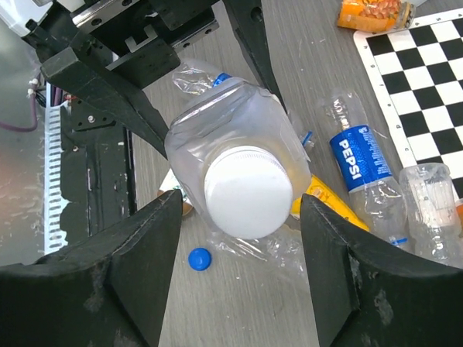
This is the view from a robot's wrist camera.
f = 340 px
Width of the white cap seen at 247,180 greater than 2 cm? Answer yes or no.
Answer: yes
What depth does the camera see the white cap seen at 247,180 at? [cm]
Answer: 15
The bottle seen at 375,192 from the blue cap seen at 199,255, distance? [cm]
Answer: 24
